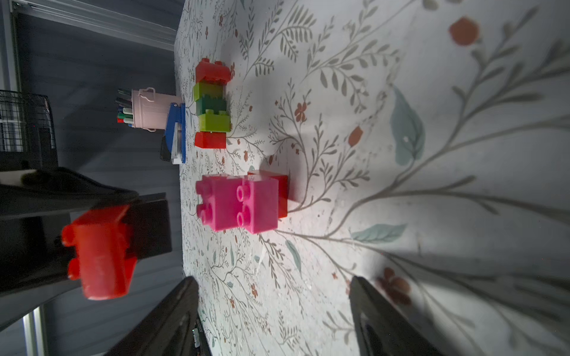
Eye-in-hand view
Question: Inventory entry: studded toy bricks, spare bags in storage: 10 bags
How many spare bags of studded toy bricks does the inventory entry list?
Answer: The inventory entry lists 10 bags.

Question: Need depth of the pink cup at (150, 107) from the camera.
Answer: Approx. 513 millimetres.

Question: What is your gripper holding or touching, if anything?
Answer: A red studded brick

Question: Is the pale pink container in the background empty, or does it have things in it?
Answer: The pale pink container has things in it.

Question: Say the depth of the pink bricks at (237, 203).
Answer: Approx. 134 millimetres.

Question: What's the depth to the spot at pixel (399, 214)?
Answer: Approx. 87 millimetres.

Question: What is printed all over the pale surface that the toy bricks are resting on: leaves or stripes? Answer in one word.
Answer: Leaves

